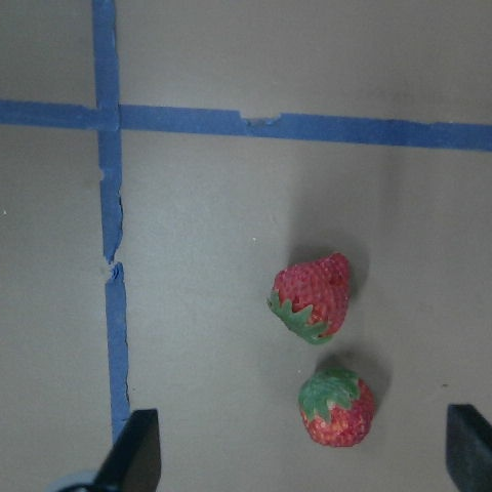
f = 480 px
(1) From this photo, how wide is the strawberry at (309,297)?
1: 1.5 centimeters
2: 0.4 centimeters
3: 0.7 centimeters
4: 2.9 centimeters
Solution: 4: 2.9 centimeters
